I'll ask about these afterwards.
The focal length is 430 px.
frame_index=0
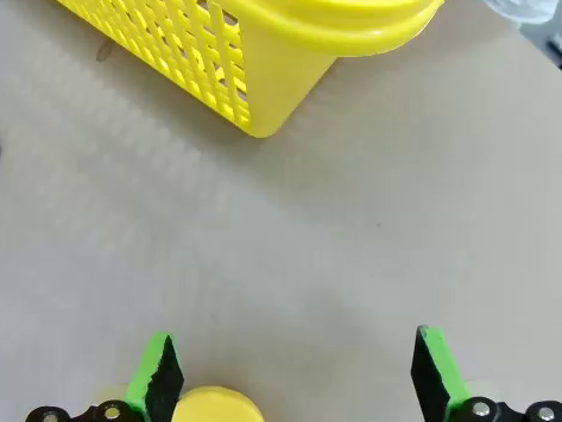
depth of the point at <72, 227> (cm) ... 24.3
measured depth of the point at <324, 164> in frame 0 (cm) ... 26.8
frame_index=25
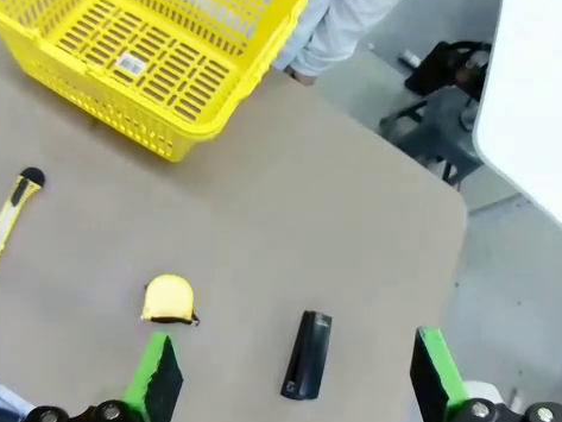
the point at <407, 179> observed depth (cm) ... 68.4
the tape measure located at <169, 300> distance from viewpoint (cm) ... 50.1
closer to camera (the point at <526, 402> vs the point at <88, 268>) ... point at <88, 268>
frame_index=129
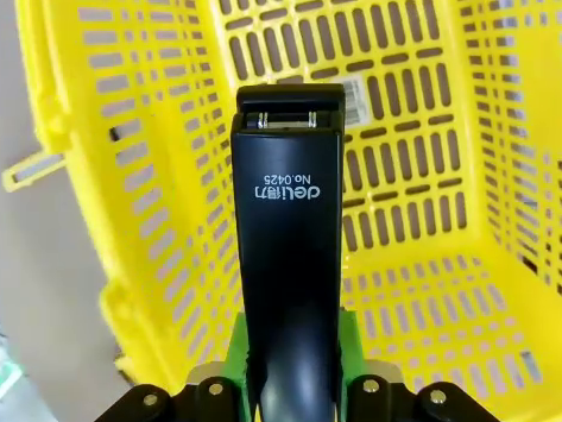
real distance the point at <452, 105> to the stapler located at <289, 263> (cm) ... 26.5
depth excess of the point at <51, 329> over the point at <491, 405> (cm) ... 22.7
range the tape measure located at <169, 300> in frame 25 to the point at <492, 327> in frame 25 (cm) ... 177.3
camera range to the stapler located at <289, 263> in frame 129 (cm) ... 10.6
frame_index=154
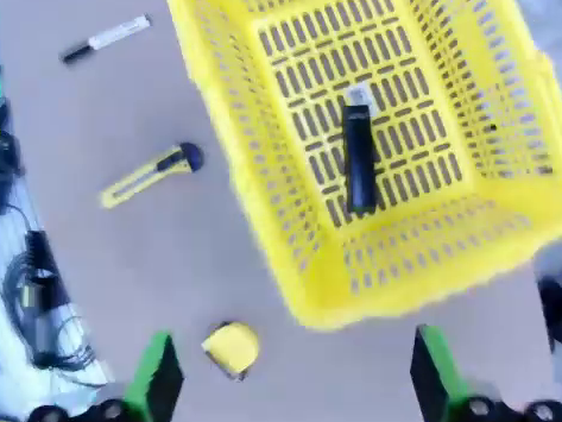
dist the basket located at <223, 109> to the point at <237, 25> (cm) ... 18.8
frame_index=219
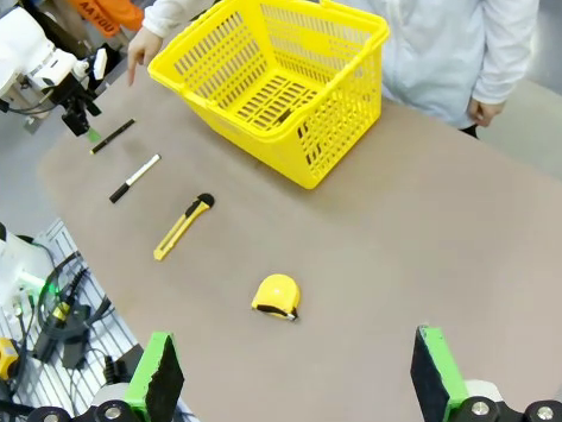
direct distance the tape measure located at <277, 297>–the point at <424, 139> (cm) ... 34.2
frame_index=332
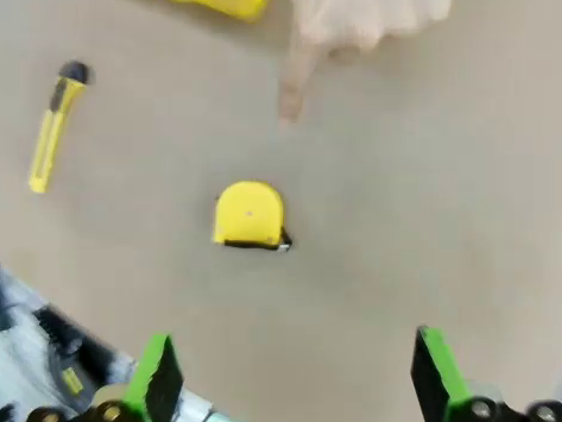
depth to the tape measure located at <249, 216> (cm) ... 37.2
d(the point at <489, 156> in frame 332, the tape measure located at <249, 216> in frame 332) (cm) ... 22.3
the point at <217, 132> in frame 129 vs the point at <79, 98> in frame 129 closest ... point at <79, 98> in frame 129
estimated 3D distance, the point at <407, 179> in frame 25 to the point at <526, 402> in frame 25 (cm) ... 180.0
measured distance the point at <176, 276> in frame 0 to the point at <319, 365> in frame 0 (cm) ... 10.0
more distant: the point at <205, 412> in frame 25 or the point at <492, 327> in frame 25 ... point at <492, 327> in frame 25
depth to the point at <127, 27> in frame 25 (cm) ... 58.8
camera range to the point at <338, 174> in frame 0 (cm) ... 26.8
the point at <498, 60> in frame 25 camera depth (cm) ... 88.9
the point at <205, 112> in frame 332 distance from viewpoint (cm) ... 38.9
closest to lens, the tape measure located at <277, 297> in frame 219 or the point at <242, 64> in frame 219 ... tape measure located at <277, 297> in frame 219
